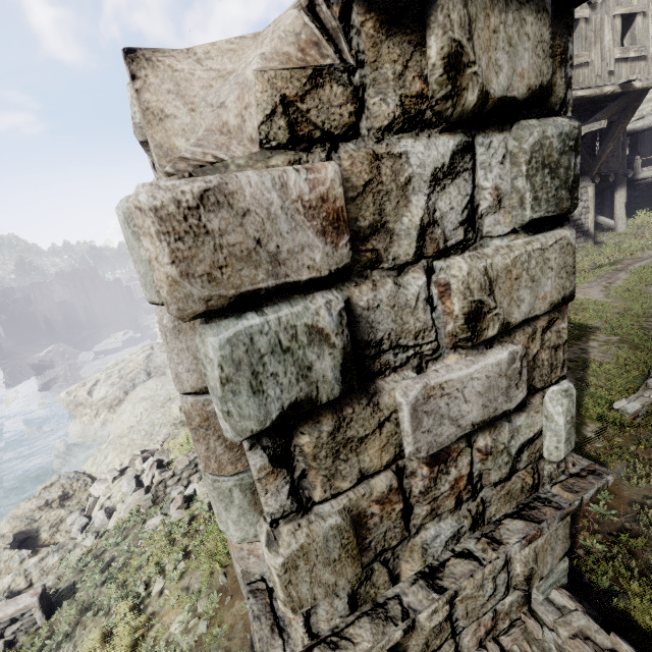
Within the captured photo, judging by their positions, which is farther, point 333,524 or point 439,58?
point 333,524

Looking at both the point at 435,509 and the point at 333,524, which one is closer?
the point at 333,524

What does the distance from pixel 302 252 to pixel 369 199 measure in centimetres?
46

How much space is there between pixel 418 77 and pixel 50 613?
1023cm

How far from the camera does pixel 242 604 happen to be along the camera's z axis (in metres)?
4.72

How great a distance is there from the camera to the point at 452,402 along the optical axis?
6.75 feet

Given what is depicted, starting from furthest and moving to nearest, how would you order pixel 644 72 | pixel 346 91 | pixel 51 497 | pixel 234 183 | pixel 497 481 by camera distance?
pixel 644 72, pixel 51 497, pixel 497 481, pixel 346 91, pixel 234 183

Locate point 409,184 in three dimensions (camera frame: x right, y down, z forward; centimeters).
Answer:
(44, -74, 172)

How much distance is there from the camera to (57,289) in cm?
6612

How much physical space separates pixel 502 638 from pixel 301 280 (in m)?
3.69

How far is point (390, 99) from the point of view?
5.21 ft

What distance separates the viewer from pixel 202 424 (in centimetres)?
220

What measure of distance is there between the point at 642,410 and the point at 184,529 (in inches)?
335

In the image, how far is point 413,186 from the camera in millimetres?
1728

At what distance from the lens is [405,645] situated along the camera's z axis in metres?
2.45

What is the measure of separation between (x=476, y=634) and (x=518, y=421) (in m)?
1.96

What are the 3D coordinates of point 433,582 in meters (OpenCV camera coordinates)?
(0.74, 1.77, 2.25)

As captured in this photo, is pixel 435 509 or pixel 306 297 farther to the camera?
pixel 435 509

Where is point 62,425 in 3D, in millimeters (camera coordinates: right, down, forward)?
(-17267, 6513, 21375)

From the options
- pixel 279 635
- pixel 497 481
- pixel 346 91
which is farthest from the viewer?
pixel 497 481

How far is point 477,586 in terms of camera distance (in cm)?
267

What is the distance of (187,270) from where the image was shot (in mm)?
1316

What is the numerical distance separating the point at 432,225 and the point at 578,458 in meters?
2.75
